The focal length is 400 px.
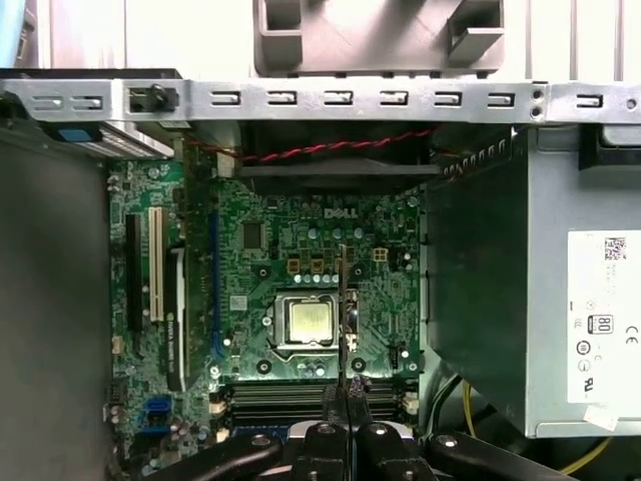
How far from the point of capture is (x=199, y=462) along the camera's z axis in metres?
0.095

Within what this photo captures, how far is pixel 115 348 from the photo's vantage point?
12.05 inches

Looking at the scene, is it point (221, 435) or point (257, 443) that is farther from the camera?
point (221, 435)

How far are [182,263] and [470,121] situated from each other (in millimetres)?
177

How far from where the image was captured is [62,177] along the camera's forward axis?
25.5 cm

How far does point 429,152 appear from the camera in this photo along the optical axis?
0.576 feet

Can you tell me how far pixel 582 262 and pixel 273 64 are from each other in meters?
0.259

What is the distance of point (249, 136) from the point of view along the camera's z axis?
0.564ft

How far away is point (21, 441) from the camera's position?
218 mm

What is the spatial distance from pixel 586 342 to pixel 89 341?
0.306 meters

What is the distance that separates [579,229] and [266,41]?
23.7 cm

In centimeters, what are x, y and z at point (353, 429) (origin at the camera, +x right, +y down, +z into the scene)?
(1.0, 5.6, 12.1)

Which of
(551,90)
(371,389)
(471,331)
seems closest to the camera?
(551,90)

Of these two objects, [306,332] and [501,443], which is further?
[501,443]

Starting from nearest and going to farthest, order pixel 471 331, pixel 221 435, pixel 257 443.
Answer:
pixel 257 443 → pixel 471 331 → pixel 221 435

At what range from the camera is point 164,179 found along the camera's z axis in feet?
1.013

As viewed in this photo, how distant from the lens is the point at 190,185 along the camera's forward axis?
0.247 metres

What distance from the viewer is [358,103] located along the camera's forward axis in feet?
0.512

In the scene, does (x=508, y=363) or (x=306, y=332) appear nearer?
(x=508, y=363)

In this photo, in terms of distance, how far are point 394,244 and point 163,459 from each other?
9.84 inches

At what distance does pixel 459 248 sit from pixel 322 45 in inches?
7.68

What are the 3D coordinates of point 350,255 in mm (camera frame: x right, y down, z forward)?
(24, 7, 315)

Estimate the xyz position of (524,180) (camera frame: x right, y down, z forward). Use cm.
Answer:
(9.3, -2.9, 17.8)
